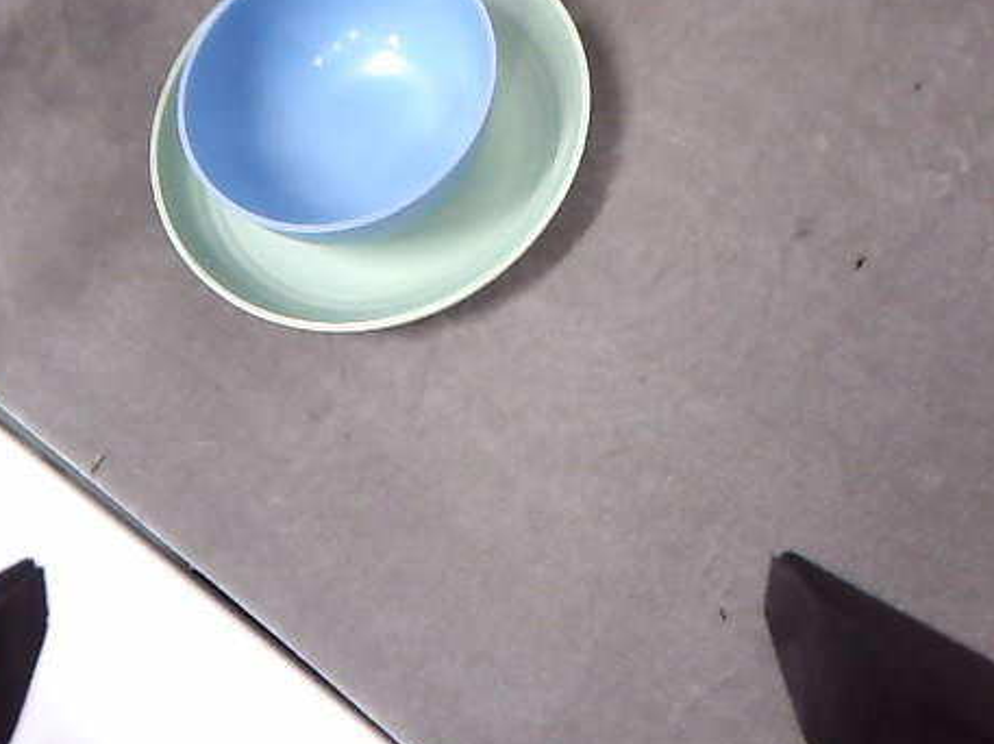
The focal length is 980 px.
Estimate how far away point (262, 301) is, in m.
0.421
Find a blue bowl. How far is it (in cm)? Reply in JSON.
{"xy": [338, 85], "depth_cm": 45.0}
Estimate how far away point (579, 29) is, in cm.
45.3
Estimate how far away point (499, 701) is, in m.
0.367
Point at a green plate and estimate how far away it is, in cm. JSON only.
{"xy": [533, 114], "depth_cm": 43.2}
